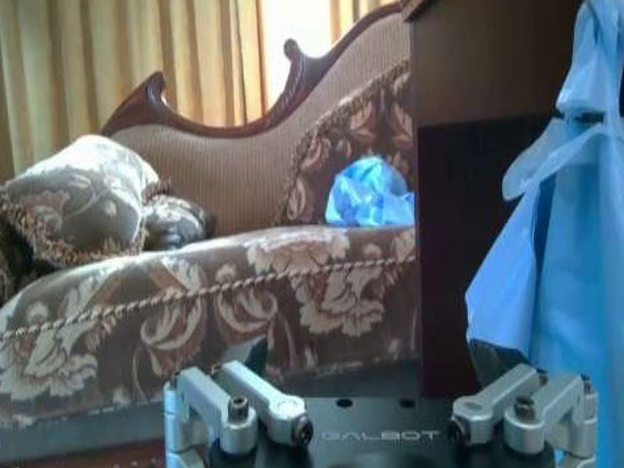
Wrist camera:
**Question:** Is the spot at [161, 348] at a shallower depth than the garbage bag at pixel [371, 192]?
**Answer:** Yes.

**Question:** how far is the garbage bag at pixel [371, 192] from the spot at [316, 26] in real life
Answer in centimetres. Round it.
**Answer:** 130 cm.

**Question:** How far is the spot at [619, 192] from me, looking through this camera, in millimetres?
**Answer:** 206 mm.

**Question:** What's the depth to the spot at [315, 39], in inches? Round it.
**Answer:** 93 in.

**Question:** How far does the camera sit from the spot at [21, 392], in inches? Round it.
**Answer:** 35 in.

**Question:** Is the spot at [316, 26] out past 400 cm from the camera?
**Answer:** No.

